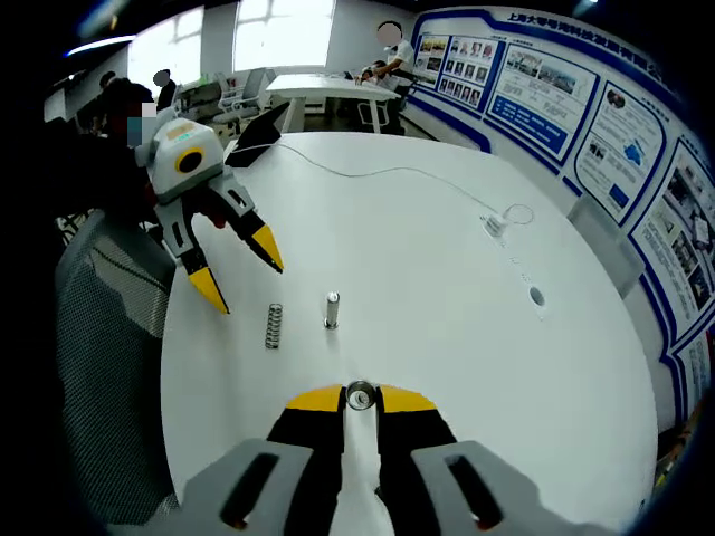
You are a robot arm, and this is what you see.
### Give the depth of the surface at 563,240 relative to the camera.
52.2 cm

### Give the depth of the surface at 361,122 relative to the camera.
200.7 cm

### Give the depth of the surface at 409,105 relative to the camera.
340.1 cm

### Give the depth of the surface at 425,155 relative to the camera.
64.4 cm

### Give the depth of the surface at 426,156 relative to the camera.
64.2 cm

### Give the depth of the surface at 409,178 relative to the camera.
52.3 cm

